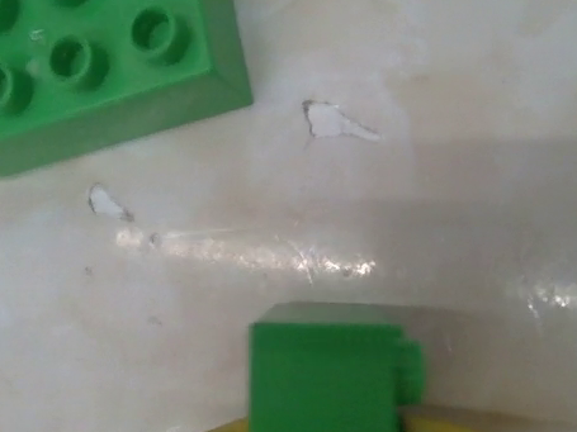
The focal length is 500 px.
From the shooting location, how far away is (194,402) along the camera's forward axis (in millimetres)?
103

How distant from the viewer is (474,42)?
0.306 ft

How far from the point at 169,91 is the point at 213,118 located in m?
0.01

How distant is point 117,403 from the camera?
108 mm

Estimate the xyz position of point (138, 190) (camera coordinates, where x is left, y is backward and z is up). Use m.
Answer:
(0.032, -0.111, 0.005)

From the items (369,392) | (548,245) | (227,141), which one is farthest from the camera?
(227,141)

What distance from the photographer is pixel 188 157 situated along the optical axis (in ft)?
0.35

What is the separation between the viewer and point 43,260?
11.6 cm

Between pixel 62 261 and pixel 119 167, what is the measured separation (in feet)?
0.08

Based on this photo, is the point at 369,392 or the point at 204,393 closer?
the point at 369,392

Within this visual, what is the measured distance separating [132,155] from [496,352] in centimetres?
8.5

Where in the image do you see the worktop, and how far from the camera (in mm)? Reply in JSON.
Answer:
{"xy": [534, 196], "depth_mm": 87}

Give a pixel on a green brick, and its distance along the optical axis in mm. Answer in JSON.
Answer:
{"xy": [325, 399], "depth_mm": 63}

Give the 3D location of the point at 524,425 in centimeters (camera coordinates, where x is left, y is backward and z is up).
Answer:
(-4.2, -8.4, -3.8)

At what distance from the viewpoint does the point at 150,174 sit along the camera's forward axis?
0.11m

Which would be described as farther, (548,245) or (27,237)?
(27,237)

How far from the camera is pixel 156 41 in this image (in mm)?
91

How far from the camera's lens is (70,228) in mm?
115
